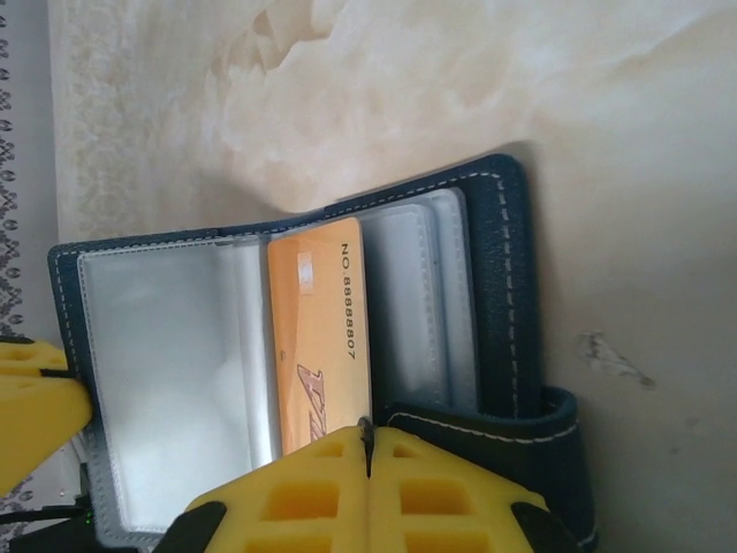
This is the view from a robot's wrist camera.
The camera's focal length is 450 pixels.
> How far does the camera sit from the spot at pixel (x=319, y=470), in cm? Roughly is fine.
7cm
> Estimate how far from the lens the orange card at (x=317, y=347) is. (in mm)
113mm
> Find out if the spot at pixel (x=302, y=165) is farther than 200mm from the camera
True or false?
False
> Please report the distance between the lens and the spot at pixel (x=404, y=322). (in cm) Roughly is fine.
9cm
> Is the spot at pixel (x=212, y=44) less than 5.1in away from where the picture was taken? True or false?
False
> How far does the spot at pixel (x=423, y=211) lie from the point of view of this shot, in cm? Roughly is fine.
9cm
